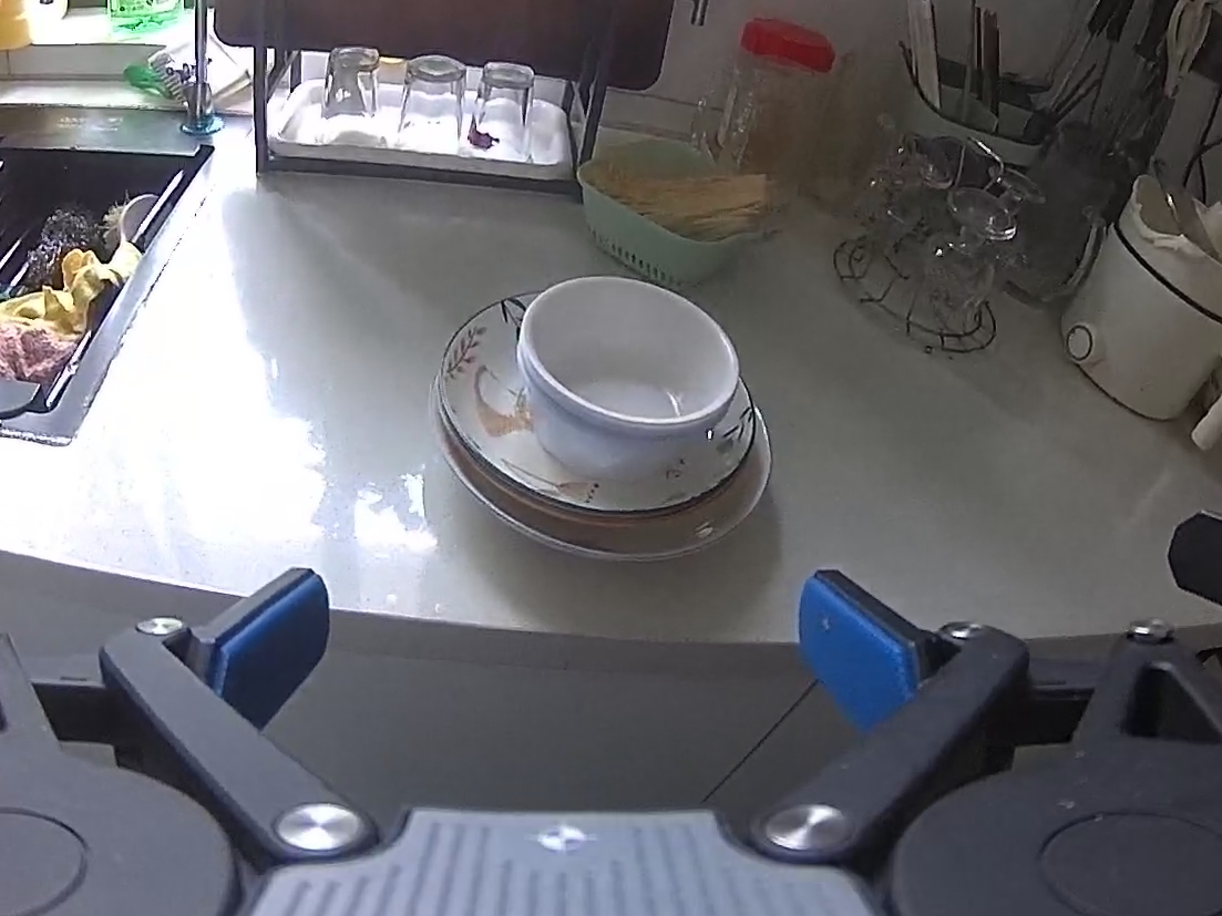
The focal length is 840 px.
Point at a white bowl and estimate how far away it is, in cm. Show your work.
Pixel: (632, 376)
Edge pixels: (525, 383), (738, 370)
Span in the image = √((738 - 525)² + (383 - 370)²) = 213 px
Actual span ≈ 12.0 cm
Depth = focal length · actual span / span in the image = 840 · 12.0 / 213 = 47.3 cm
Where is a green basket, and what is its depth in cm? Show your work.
Pixel: (663, 255)
Edge pixels: (586, 219), (724, 265)
Span in the image = √((724 - 586)² + (265 - 219)²) = 145 px
Actual span ≈ 11.6 cm
Depth = focal length · actual span / span in the image = 840 · 11.6 / 145 = 67.2 cm
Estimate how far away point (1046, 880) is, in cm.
4.8
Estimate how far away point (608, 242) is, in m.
0.665
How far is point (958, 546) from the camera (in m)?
0.517
